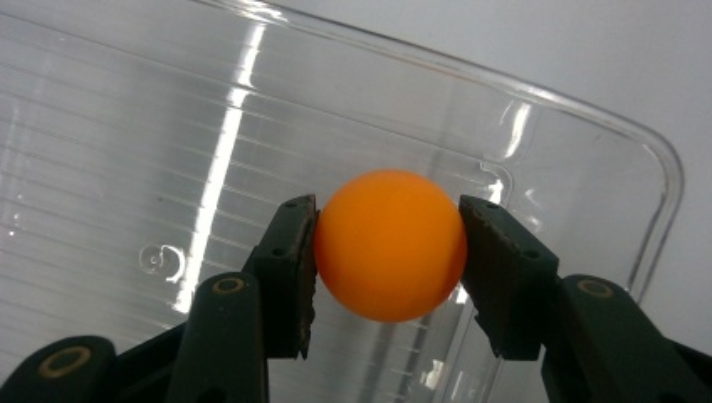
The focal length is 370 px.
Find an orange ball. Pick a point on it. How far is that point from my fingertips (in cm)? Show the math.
Where the fingertips would meet: at (387, 225), depth ≈ 11.4 cm
Orange ball: at (388, 237), depth ≈ 7.7 cm
Ahead = object depth - fingertip depth = 7.7 - 11.4 = -3.7 cm
Right of the fingertips ≈ -0.3 cm
Down from the fingertips ≈ 0.0 cm
Total distance = √(ahead² + right² + down²) = √((-3.7)² + (-0.3)² + 0.0²) = 3.7 cm
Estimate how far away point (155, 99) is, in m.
0.15
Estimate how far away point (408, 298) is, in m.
0.08
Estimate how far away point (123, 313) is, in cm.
15.7
